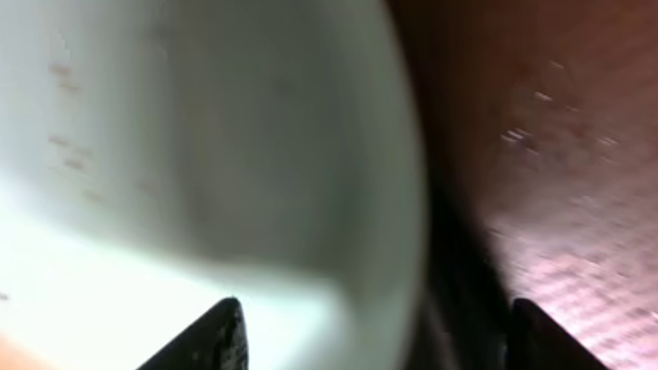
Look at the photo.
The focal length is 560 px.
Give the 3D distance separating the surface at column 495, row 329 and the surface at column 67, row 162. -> 4.2 in
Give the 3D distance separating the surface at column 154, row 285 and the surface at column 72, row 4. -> 2.6 in
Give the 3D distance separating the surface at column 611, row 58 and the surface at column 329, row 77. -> 2.3 in
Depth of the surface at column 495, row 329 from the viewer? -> 5.0 in
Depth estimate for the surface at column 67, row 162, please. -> 5.3 in
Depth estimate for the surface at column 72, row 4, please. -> 4.8 in
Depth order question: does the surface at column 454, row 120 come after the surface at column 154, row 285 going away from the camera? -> no
